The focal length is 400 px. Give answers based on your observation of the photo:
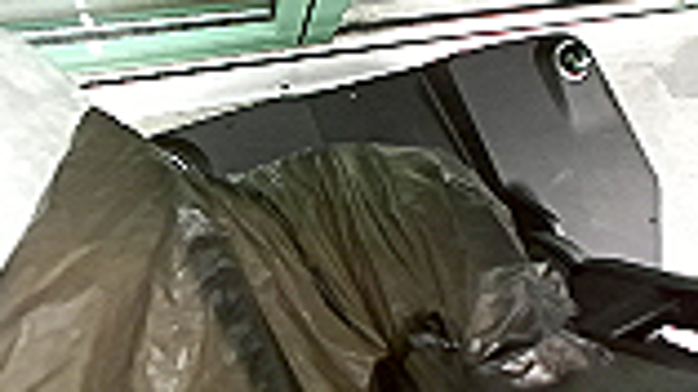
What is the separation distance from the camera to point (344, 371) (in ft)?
0.406

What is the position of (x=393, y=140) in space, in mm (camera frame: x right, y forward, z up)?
(56, 511, 70)

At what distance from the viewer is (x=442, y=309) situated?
12.8cm

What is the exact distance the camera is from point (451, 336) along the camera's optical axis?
122mm

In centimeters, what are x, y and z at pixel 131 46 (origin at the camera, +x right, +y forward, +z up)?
(-35.5, 65.0, 24.3)

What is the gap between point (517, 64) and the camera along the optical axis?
1.774ft

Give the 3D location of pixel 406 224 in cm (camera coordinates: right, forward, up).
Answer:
(2.1, 14.5, -1.0)

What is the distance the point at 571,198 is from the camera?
1.736ft

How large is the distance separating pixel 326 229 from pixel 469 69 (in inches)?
17.38

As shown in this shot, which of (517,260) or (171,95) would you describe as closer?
(517,260)

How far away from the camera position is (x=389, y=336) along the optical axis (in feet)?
0.416

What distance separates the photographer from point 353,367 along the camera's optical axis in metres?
0.124

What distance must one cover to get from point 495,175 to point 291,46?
0.457 m

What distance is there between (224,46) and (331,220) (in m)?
0.657

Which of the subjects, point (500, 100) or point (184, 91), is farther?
point (184, 91)

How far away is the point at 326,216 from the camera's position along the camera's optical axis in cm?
15.6

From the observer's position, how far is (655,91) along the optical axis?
1.011m

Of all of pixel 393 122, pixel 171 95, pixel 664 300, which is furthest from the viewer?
pixel 171 95

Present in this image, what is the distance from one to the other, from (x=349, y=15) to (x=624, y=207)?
1.910ft

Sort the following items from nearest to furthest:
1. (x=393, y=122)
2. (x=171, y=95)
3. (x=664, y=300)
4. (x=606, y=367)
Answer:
1. (x=606, y=367)
2. (x=664, y=300)
3. (x=393, y=122)
4. (x=171, y=95)

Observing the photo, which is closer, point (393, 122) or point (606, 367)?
point (606, 367)

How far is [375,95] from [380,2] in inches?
15.67

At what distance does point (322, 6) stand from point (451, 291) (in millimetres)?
631
